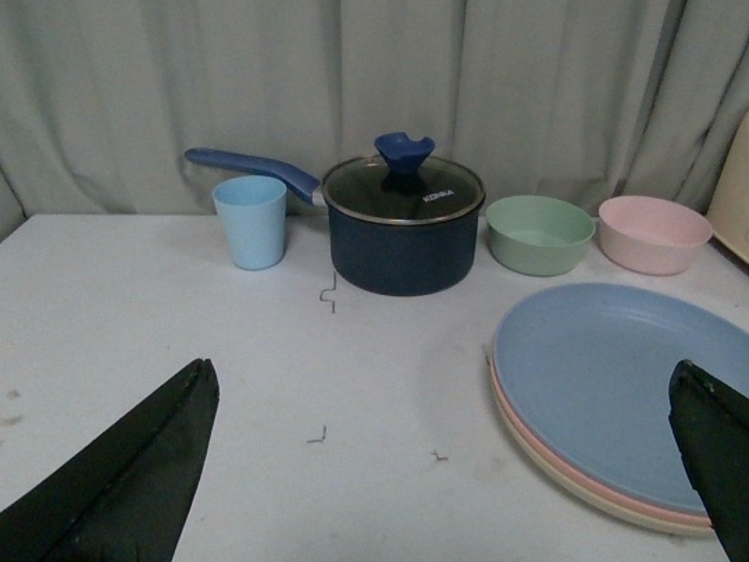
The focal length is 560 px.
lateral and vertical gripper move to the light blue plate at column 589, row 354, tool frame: Right by 17.0 centimeters; down by 24.4 centimeters.
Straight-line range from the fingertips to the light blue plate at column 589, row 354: 41.1 centimeters.
